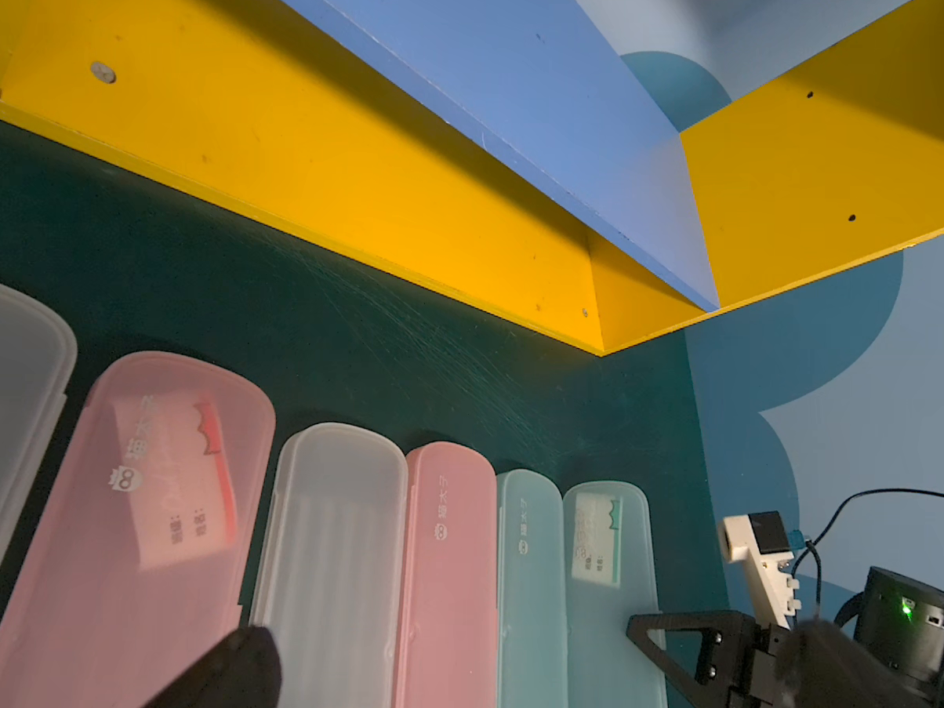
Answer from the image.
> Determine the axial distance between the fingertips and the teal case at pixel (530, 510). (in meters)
Approx. 0.239 meters
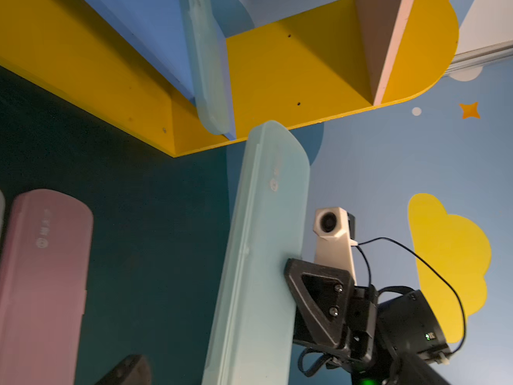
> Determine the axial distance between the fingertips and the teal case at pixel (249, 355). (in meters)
Approx. 0.049 meters
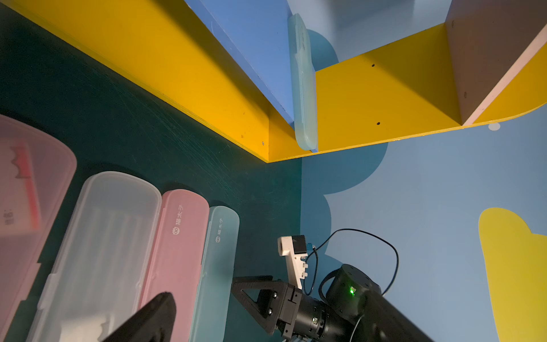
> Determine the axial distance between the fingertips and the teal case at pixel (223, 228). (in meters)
Approx. 0.204 meters
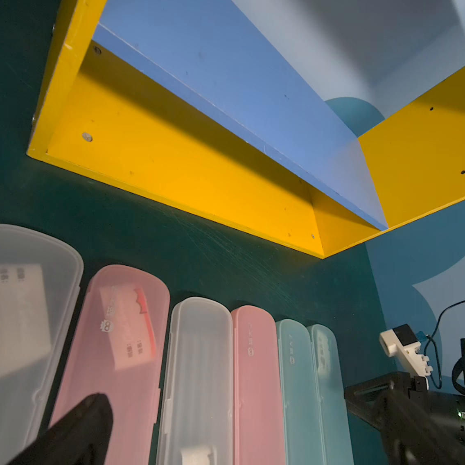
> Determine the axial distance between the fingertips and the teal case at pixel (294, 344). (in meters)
Approx. 0.227 meters
